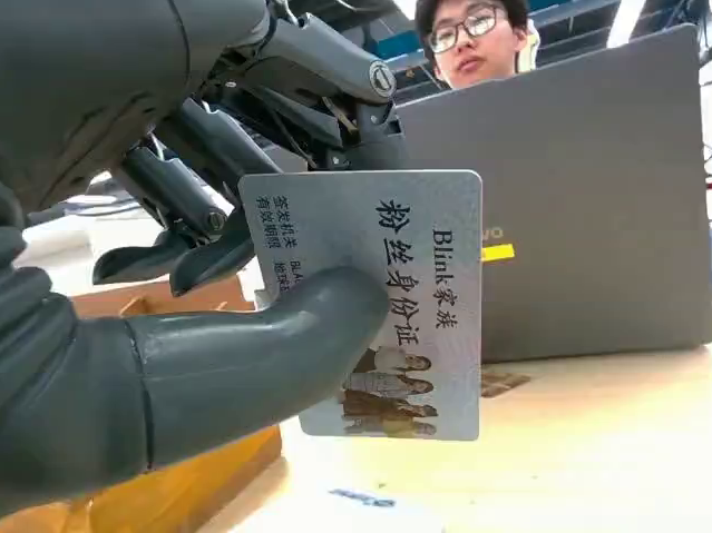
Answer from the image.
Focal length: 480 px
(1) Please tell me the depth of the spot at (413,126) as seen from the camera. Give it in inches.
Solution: approximately 15.4 inches
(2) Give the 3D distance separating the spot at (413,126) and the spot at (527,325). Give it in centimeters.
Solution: approximately 20.3 centimeters
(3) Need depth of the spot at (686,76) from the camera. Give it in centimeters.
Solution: approximately 33.2 centimeters
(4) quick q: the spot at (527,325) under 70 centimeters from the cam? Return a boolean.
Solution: true
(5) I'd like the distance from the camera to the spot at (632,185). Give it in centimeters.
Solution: approximately 36.3 centimeters
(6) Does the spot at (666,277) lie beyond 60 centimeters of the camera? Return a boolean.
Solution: false
